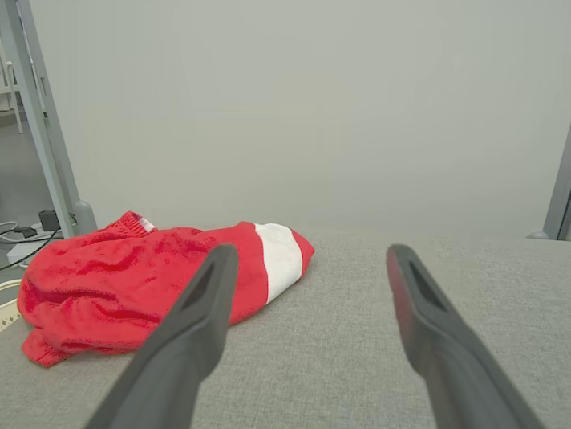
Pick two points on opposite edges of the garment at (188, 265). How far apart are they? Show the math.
Real size ≈ 25.2 cm
Opposite edges: (19, 310), (300, 236)
Size in pixels = √((300 - 19)² + (310 - 236)²) = 291 px
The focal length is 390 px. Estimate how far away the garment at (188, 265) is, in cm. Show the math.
Depth = focal length × real size / size in pixels = 390 × 25.2 / 291 = 33.8 cm
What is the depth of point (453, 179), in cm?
71.9
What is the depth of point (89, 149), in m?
0.827
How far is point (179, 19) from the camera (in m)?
0.675
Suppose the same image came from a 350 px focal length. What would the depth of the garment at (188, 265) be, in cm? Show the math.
Depth = focal length × real size / size in pixels = 350 × 25.2 / 291 = 30.3 cm
